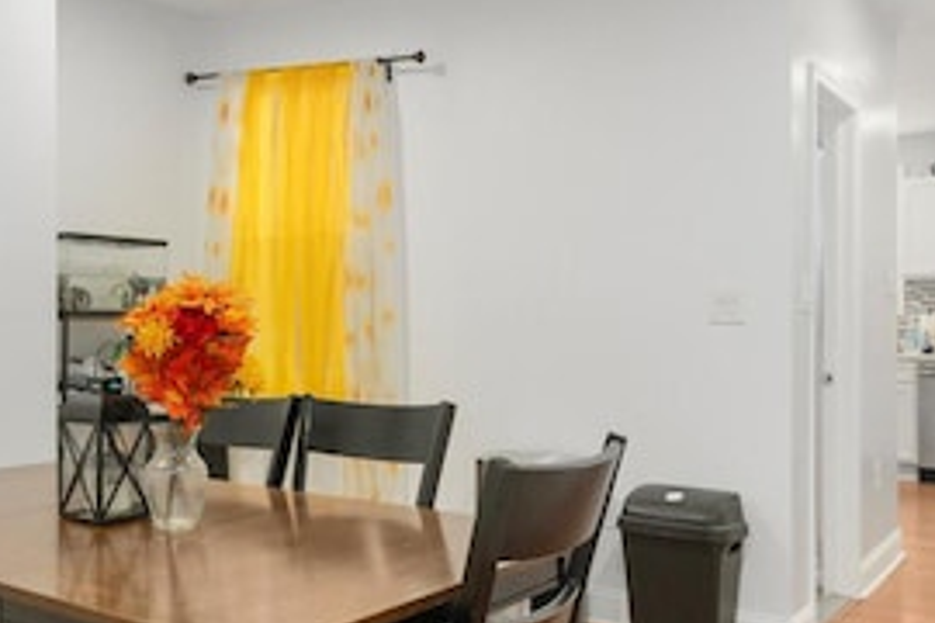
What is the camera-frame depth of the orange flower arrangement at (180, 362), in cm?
205.5
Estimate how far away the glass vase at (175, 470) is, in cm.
213.9
